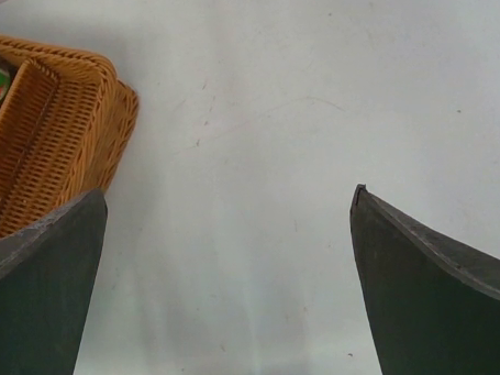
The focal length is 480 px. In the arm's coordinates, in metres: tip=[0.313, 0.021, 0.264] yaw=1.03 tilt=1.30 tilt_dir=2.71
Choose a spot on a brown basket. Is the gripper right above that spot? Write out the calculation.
Brown basket: pixel (57, 131)
Where the gripper would land: (349, 283)
Offset right in the picture ≈ -0.299 m
Offset up in the picture ≈ 0.173 m
Picture right, in the arm's axes = (cos(yaw), sin(yaw)) = (cos(1.03), sin(1.03)) = (0.515, 0.857)
Picture up, in the arm's axes = (-sin(yaw), cos(yaw)) = (-0.857, 0.515)
Move = offset right · picture right + offset up · picture up = -0.299 · (0.515, 0.857) + 0.173 · (-0.857, 0.515) = (-0.302, -0.167) m
New position = tip + move = (0.313, 0.021) + (-0.302, -0.167) = (0.011, -0.146) m
Distance to move = √((-0.302)² + (-0.167)²) = 0.345 m
Lined up (within 0.02 m)? 0.345 ≥ 0.02, so no
